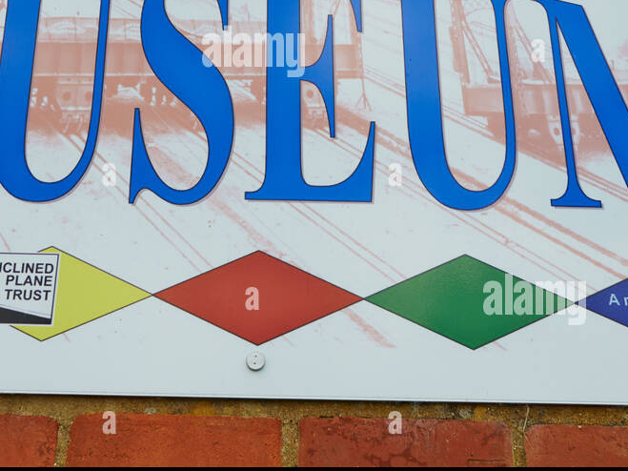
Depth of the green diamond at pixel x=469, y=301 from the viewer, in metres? 1.41 meters
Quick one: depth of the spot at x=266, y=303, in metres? 1.41 meters
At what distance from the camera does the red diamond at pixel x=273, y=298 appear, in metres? 1.41 meters
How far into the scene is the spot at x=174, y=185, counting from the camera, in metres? 1.47 meters
